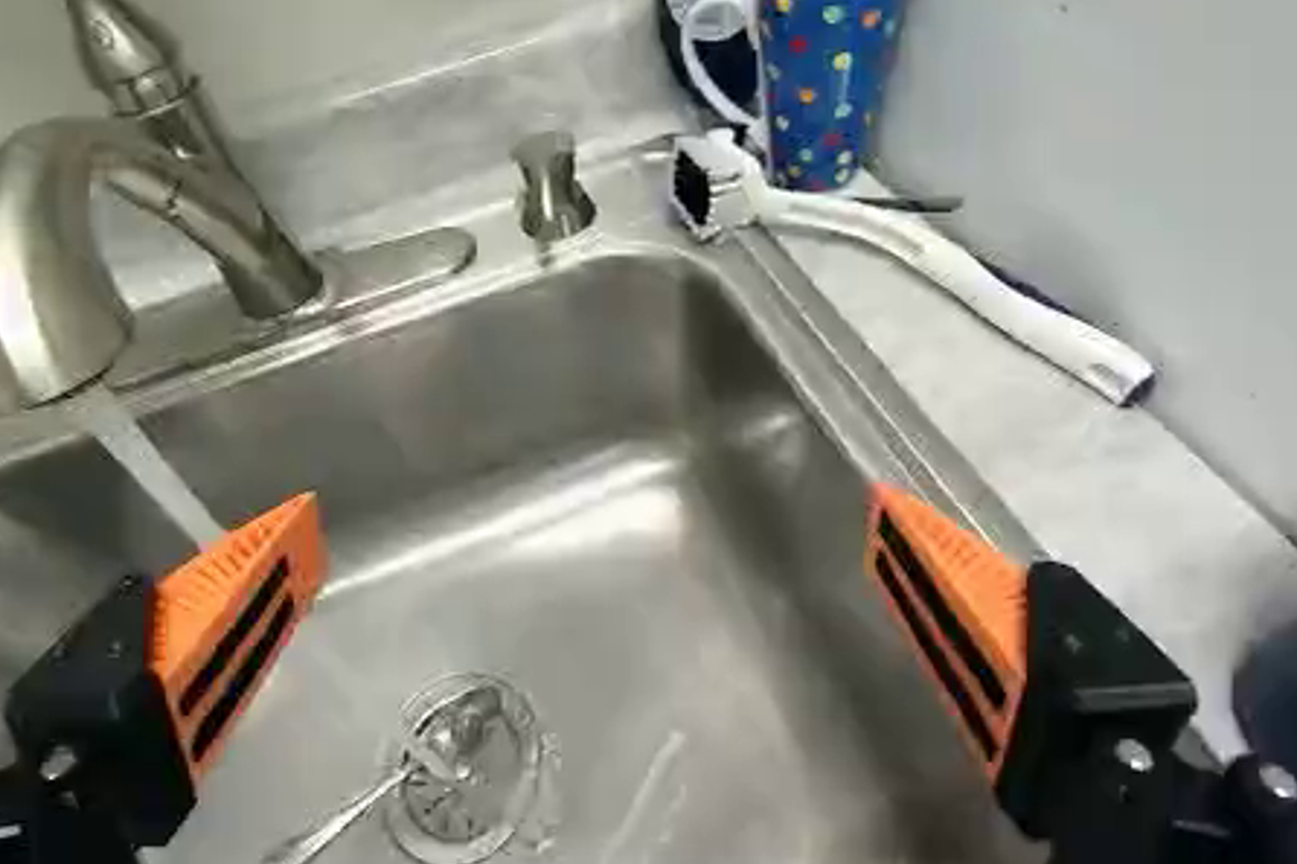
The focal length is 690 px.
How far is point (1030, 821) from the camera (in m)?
0.115
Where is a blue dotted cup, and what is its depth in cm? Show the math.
Position in the image: (830, 74)
Endpoints: (686, 23), (888, 66)
Apparent span = √((888 - 686)² + (66 - 23)²) = 207 px
Actual span ≈ 12.3 cm
Depth = focal length × actual span / apparent span = 690 × 12.3 / 207 = 41.0 cm
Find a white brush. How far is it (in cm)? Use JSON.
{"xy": [940, 257], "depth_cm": 38.3}
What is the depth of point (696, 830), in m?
0.417
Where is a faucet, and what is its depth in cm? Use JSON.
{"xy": [39, 277], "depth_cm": 20.4}
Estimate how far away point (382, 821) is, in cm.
45.2
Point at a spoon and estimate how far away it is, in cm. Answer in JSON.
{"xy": [338, 824], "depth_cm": 45.1}
